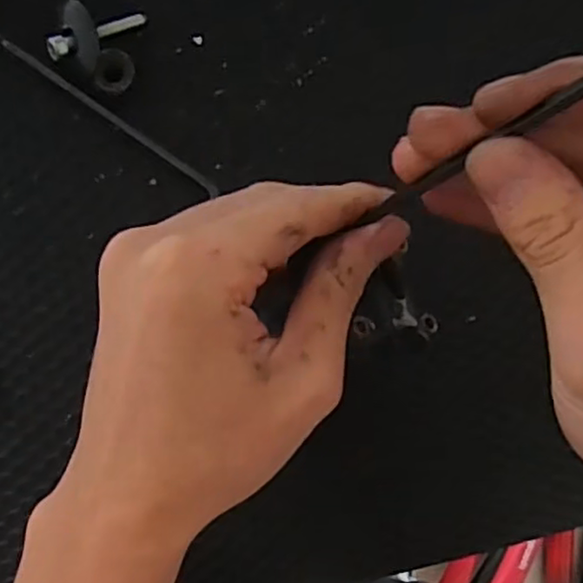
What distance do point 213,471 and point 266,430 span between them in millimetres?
20

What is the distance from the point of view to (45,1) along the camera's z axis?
0.303 meters

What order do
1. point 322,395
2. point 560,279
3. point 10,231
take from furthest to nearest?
1. point 10,231
2. point 322,395
3. point 560,279

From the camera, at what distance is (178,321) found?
169mm

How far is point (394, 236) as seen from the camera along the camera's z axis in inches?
8.46

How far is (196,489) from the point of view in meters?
0.180

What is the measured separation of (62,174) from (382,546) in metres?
0.228

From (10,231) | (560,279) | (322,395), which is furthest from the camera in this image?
(10,231)

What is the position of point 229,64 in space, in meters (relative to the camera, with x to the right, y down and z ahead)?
(-0.030, -0.100, 0.316)

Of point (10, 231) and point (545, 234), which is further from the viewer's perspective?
point (10, 231)

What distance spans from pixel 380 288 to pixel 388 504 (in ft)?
0.428

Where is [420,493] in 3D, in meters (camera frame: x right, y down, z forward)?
(0.062, 0.099, 0.309)

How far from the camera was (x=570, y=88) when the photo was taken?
160 mm

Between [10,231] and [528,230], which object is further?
[10,231]

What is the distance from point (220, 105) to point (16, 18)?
0.314ft

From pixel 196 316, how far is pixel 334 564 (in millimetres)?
183

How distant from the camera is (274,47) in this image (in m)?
0.321

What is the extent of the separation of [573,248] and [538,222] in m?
0.010

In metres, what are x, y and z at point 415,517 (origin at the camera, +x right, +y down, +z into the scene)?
(0.060, 0.110, 0.308)

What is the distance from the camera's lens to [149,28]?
0.311m

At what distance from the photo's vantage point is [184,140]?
308 millimetres

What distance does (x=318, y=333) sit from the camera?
0.197 meters
